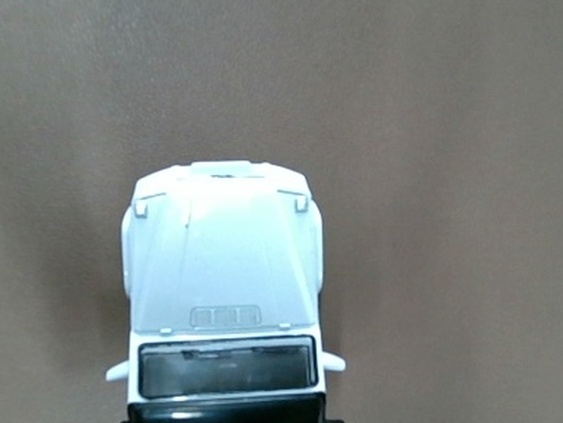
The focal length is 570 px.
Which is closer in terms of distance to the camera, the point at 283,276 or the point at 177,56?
the point at 283,276

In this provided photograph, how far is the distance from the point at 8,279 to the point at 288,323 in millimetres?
87

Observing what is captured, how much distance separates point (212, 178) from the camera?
0.130 m

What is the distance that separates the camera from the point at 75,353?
165 millimetres

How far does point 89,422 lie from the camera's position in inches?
6.58

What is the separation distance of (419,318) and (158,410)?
0.307ft

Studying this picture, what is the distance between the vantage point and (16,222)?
160 mm

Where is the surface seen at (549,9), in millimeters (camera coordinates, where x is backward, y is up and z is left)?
(-181, 63, -84)

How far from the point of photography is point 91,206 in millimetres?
163

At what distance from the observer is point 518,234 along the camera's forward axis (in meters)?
0.184

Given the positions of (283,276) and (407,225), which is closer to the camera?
(283,276)

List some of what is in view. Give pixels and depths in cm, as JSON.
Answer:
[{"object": "white hood", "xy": [223, 273], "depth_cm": 12.8}]

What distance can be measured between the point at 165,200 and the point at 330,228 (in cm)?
6.2

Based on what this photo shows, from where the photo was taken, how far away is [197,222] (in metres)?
0.128

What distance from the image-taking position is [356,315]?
0.178 metres

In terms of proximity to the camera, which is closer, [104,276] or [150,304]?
[150,304]

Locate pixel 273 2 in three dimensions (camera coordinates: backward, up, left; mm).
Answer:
(-168, 61, 2)

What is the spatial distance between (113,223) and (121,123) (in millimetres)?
29
